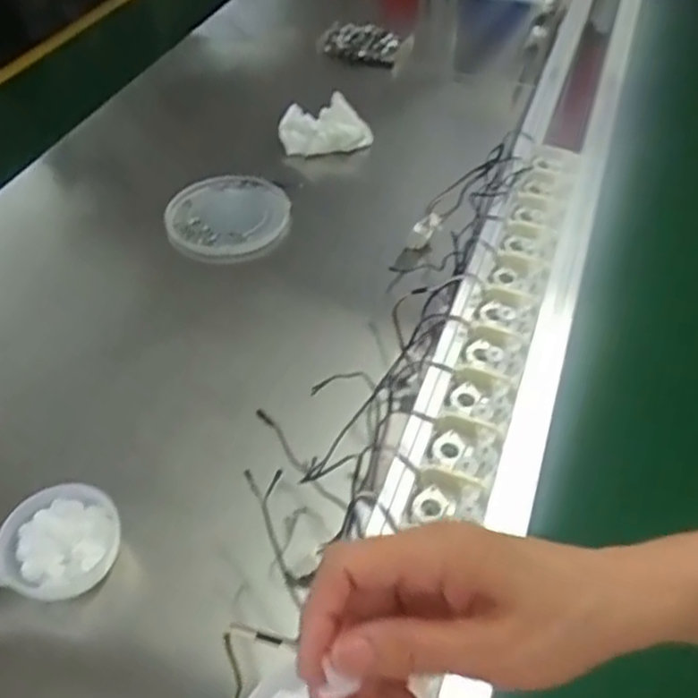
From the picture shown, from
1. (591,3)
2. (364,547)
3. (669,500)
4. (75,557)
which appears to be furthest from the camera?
(591,3)

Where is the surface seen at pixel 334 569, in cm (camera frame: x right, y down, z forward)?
(-0.6, 8.4, 26.8)

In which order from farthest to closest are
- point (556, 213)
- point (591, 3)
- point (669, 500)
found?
point (591, 3) → point (556, 213) → point (669, 500)

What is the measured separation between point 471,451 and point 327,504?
0.229 meters

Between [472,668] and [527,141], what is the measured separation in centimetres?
66.0

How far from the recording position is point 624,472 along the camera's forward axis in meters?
0.497

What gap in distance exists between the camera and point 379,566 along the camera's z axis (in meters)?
0.266

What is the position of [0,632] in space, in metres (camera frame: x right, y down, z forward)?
(-0.295, 0.240, 0.596)

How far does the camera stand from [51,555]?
59.9 centimetres

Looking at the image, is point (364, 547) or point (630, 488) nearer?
point (364, 547)

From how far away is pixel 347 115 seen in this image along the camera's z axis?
44.61 inches

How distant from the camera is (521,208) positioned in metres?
0.719

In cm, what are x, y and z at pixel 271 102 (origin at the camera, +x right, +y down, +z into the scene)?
(-18.4, -58.7, 167.9)

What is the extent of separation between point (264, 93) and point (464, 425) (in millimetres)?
1363

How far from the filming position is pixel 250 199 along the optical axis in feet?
3.266

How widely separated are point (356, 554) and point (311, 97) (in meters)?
1.448

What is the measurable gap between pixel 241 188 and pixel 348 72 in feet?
1.759

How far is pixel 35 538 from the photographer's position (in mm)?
602

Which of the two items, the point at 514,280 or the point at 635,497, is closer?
the point at 635,497

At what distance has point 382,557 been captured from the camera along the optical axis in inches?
10.46

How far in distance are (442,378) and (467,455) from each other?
0.069 meters

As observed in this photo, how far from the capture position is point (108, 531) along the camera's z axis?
1.995 ft

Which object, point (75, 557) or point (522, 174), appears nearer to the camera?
point (75, 557)
